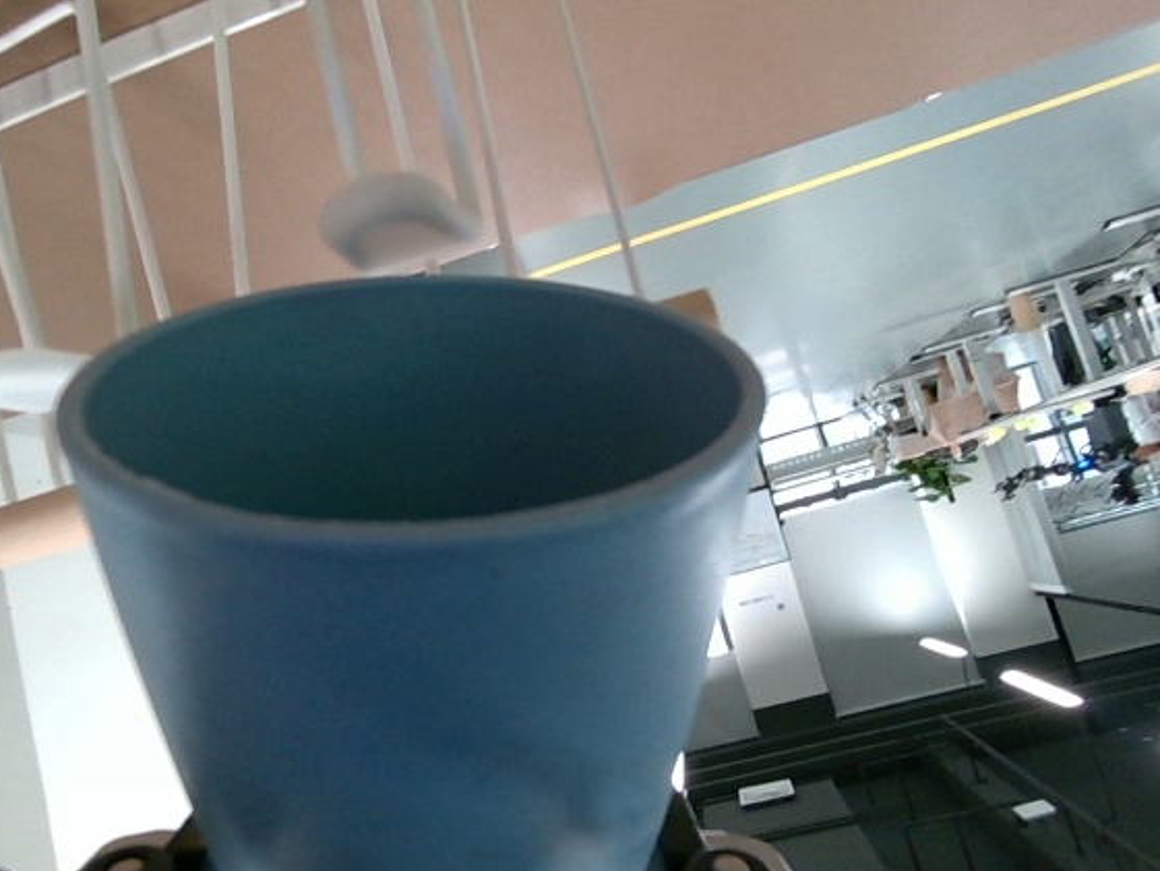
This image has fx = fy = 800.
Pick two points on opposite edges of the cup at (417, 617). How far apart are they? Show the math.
Actual span ~ 6.1 cm
Edge pixels: (120, 617), (714, 617)
Span in the image = 714 - 120 = 594 px
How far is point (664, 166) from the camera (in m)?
0.462
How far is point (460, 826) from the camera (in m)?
0.082
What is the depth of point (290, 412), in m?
0.116
